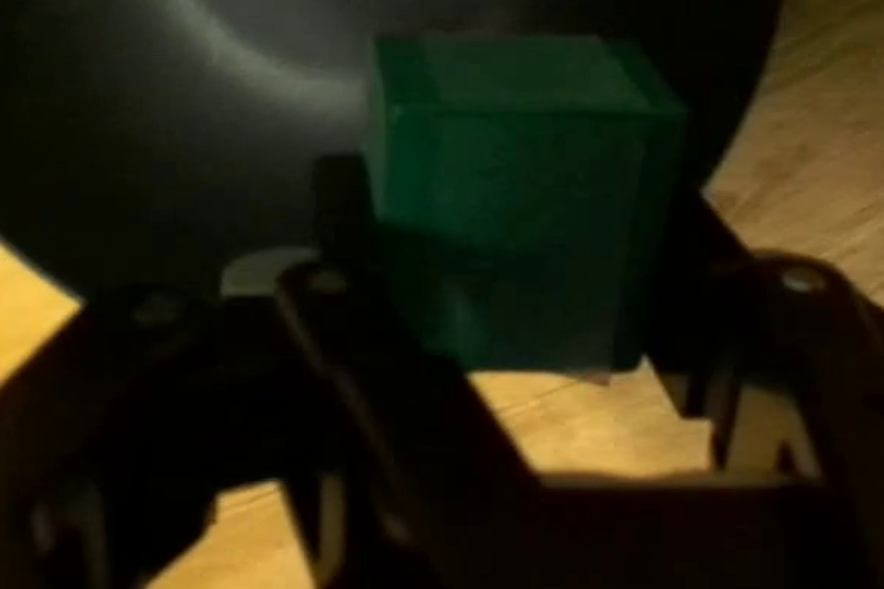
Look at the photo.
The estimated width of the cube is 37 mm.
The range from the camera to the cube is 138 mm.
